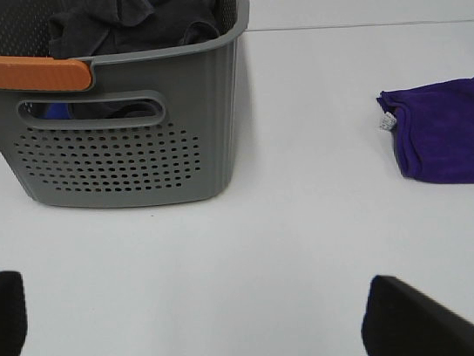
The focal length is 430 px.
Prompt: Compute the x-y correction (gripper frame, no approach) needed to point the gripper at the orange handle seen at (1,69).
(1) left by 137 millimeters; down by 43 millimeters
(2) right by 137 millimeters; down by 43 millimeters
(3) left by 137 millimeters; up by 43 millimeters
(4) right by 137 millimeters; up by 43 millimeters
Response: (3)

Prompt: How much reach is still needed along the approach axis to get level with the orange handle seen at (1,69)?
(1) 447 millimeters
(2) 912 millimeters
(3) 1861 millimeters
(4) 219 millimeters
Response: (4)

